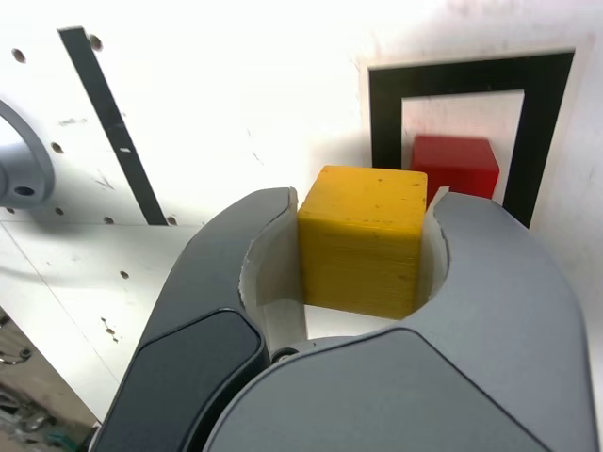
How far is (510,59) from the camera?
18.2 cm

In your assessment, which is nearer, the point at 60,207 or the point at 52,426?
the point at 60,207

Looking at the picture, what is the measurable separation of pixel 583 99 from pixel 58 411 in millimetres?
3664

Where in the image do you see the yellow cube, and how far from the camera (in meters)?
[360, 240], 0.110 meters

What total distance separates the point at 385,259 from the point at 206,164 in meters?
0.18

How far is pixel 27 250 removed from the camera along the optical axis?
379mm

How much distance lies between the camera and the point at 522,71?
18.3cm

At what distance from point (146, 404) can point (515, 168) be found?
0.22 m

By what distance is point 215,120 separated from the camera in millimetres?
240

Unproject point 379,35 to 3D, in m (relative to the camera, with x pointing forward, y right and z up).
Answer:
(0.189, 0.042, 0.099)

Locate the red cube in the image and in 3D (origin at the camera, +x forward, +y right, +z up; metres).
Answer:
[457,167], at (0.177, 0.077, 0.029)

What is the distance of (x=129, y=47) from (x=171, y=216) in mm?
127

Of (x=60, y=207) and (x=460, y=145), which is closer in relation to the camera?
(x=460, y=145)

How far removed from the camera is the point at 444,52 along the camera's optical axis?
187 millimetres

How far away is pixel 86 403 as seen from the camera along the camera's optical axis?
0.60 m

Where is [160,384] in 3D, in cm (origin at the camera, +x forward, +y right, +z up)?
(6.3, -2.4, -2.7)

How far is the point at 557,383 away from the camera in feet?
0.17

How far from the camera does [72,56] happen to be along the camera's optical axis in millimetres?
238

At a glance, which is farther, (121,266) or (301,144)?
(121,266)
